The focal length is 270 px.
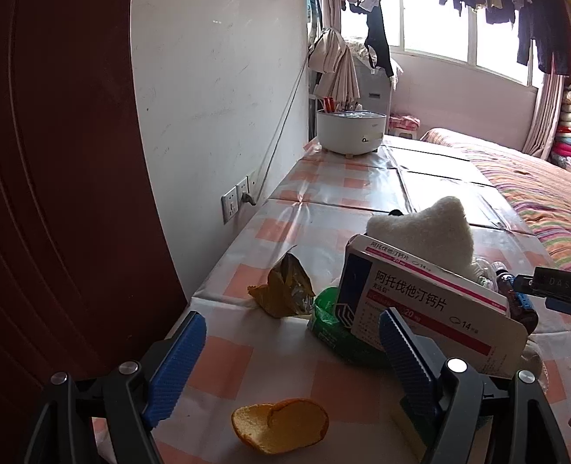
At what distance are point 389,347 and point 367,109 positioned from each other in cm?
219.7

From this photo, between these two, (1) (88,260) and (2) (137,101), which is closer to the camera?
(1) (88,260)

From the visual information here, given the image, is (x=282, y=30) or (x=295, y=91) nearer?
(x=282, y=30)

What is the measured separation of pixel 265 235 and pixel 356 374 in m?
0.230

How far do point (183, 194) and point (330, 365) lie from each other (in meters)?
0.499

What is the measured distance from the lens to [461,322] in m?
0.144

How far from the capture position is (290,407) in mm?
145

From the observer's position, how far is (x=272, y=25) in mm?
833

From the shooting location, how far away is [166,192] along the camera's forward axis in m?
0.516

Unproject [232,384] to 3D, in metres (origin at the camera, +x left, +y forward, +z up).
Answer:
(0.044, 0.191, -0.124)

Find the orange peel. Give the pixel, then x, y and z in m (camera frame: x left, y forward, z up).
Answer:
[280,425], at (0.004, 0.145, -0.128)

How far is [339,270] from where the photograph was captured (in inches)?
12.36

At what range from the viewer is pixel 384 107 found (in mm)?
1907

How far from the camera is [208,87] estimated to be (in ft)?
1.907

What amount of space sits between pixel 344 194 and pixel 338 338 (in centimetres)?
33.3

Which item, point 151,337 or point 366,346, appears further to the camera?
point 151,337

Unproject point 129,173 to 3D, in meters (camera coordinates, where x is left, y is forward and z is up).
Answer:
(0.154, 0.230, 0.059)

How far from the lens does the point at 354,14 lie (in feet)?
4.901
